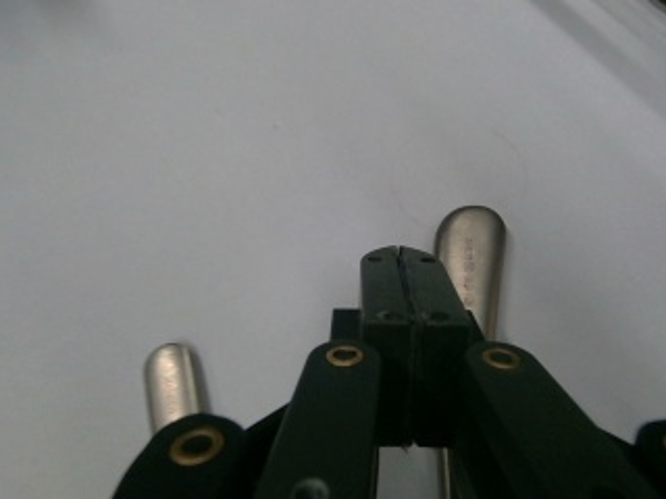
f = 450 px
What's the range from the camera to point [19, 190]? In centimetres, please. Round it. Just the number.
=> 15
What's the range from the camera to the steel utensil handle at [471, 254]? In centimetres, please. Round it. Just the number.
=> 11
What's the range from the camera to point [627, 290]? In centimetres, please. Round it. Just the number.
=> 11
What's the range from the camera to point [398, 136]? In centimetres, please. Round it. Just the number.
=> 14
What's the range from the camera to point [467, 150]? In centimetres, please. Round it. Just the number.
=> 13
What's the range from the camera to point [664, 129]? In centimetres, please. Round it. Just the number.
=> 12
How far from the camera would you say point [646, 152] is? In centimetres, please. Round it. Just the number.
=> 12
